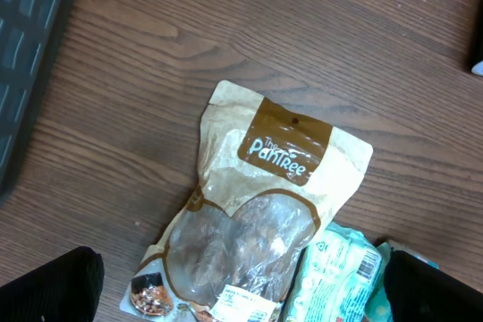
1. What lateral offset do the fingertips have to make up to be aligned with the teal packet near (334, 281)? Use a full sentence.
Compared with the fingertips, the teal packet near (334, 281) sits off to the side by 0.089 m to the right.
2. What's the along-axis gap between the gripper tips and the teal packet near (334, 281)? Use a full sentence.
Counting only the direction the gripper points, the teal packet near (334, 281) is ahead of the jaw tips by 0.123 m.
3. How far off are the gripper fingertips from the Pantree pouch near (281, 164)? Use a full sentence.
The Euclidean distance from the gripper fingertips to the Pantree pouch near (281, 164) is 0.163 m.
